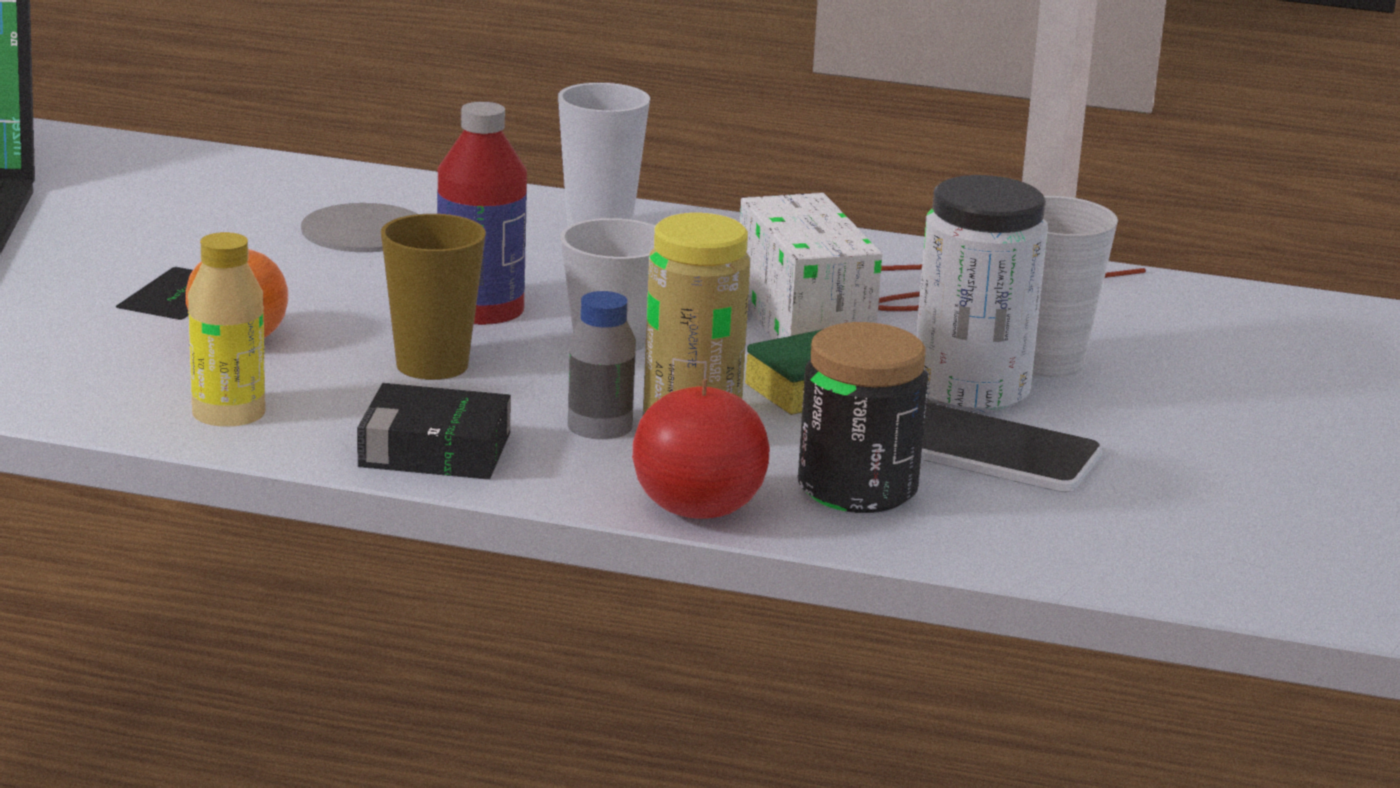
[request] Please tell me the depth of the point at column 655, row 215 as seen from the camera. Tell me briefly.
[reply] From the lens, the point at column 655, row 215 is about 214 cm away.
[request] Please tell me the depth of the cup at column 432, row 291 as seen from the camera. Tell me briefly.
[reply] From the lens, the cup at column 432, row 291 is about 180 cm away.
[request] Please tell me the depth of the coaster at column 350, row 226 as seen from the camera. Tell me briefly.
[reply] From the lens, the coaster at column 350, row 226 is about 208 cm away.
